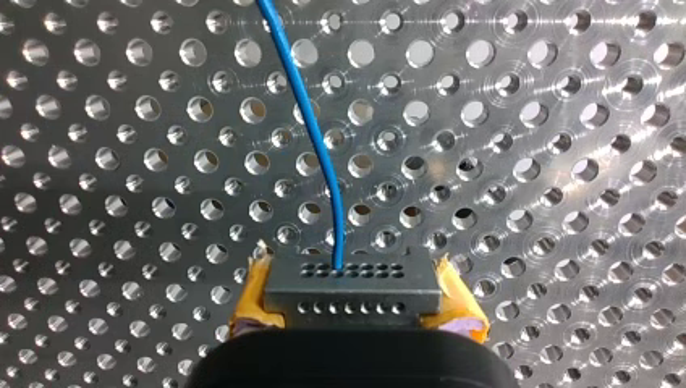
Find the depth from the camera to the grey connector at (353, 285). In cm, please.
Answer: 11.8 cm
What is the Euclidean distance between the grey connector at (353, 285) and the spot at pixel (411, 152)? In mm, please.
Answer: 76 mm
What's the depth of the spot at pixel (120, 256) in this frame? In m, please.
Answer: 0.210 m
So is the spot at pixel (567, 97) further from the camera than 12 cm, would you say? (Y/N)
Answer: Y
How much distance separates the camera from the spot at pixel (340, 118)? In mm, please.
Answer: 178 mm
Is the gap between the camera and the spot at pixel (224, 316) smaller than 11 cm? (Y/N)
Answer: N
